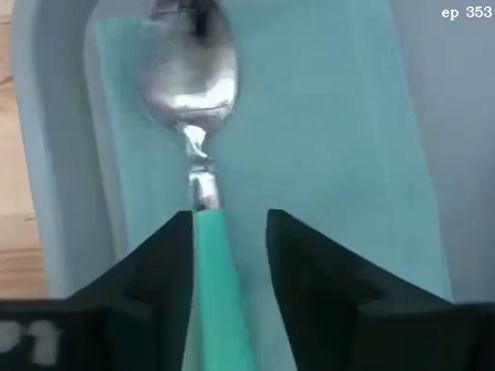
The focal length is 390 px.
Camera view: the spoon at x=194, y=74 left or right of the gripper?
left

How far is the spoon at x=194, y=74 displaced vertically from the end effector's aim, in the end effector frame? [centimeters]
3.6 cm up

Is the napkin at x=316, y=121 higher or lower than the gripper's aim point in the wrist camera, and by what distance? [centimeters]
1.7 cm up

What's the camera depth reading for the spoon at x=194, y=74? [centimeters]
approximately 14.1 cm

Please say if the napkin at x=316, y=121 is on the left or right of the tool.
right

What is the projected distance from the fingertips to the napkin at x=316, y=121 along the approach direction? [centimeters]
approximately 5.4 cm

